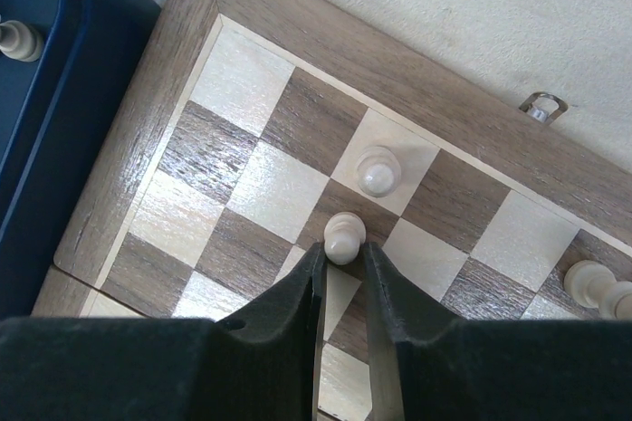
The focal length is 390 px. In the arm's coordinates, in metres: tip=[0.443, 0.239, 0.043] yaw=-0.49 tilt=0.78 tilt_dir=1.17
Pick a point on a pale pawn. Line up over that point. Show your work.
Pale pawn: at (345, 228)
Spot straight below the gripper: (344, 250)
Gap right in the image ≈ 0.001 m
Gap up in the image ≈ 0.009 m
Image right, in the arm's axes = (cos(yaw), sin(yaw)) = (cos(-0.49), sin(-0.49)) = (0.882, -0.471)
Image up, in the arm's axes = (-sin(yaw), cos(yaw)) = (0.471, 0.882)
Move = gap right × image right + gap up × image up = 0.001 × (0.882, -0.471) + 0.009 × (0.471, 0.882) = (0.005, 0.007) m
Goal = tip + move = (0.443, 0.239) + (0.005, 0.007) = (0.448, 0.246) m
Distance to move = √(0.005² + 0.007²) = 0.009 m
Lined up already (within 0.02 m)? 0.009 < 0.02, so yes
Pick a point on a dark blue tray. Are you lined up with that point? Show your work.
Dark blue tray: at (35, 108)
Spot straight below the gripper: (344, 250)
Gap right in the image ≈ -0.093 m
Gap up in the image ≈ 0.050 m
Image right, in the arm's axes = (cos(yaw), sin(yaw)) = (cos(-0.49), sin(-0.49)) = (0.882, -0.471)
Image up, in the arm's axes = (-sin(yaw), cos(yaw)) = (0.471, 0.882)
Move = gap right × image right + gap up × image up = -0.093 × (0.882, -0.471) + 0.050 × (0.471, 0.882) = (-0.058, 0.088) m
Goal = tip + move = (0.443, 0.239) + (-0.058, 0.088) = (0.385, 0.327) m
Distance to move = √((-0.058)² + 0.088²) = 0.105 m
Lined up (within 0.02 m)? 0.105 ≥ 0.02, so no
